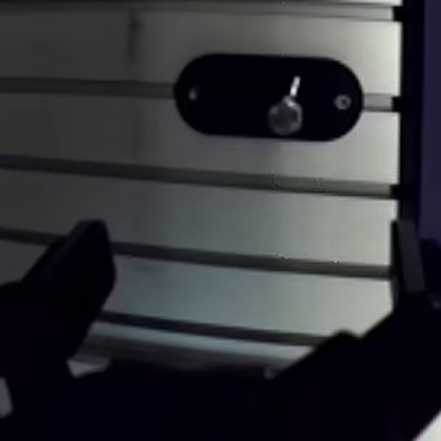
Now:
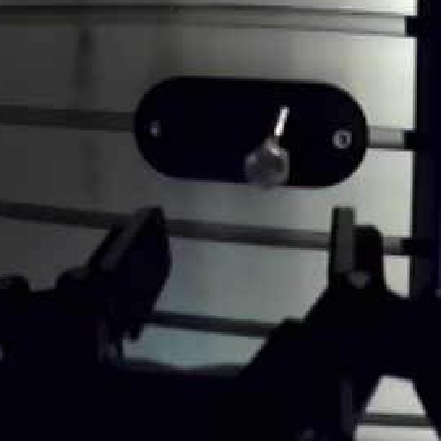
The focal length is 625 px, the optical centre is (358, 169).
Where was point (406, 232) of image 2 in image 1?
[394, 180]
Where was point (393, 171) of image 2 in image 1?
[383, 128]
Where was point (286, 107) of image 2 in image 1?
[298, 77]
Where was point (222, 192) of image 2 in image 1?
[246, 146]
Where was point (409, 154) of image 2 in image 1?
[396, 115]
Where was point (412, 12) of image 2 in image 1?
[398, 2]
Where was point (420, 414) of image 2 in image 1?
hidden
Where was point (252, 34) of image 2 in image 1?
[271, 20]
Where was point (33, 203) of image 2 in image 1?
[84, 159]
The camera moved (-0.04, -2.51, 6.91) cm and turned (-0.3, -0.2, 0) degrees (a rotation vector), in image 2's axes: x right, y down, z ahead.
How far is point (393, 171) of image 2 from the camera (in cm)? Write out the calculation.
In image 1: (383, 128)
Lens distortion: small
Without the rotation = (383, 128) rotated by (0.3, 0.2, 0) degrees = (385, 125)
Disparity in y = 125 - 171 = -46 px
Pixels from centre = 125 - 169 = -44 px
Depth = (focal length * move down - pixels from centre * move ahead) / disparity = (625 * (-2.51) - (-44) * 6.91) / (-46) = (-1568.75 - (-304.04)) / (-46) = -1264.71 / (-46) = 27.5 cm
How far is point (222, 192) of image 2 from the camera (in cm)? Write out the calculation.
In image 1: (246, 146)
Lens distortion: small
Without the rotation = (246, 146) rotated by (0.3, 0.2, 0) degrees = (248, 143)
Disparity in y = 143 - 192 = -49 px
Pixels from centre = 143 - 169 = -26 px
Depth = (focal length * move down - pixels from centre * move ahead) / disparity = (625 * (-2.51) - (-26) * 6.91) / (-49) = (-1568.75 - (-179.66)) / (-49) = -1389.09 / (-49) = 28.3 cm
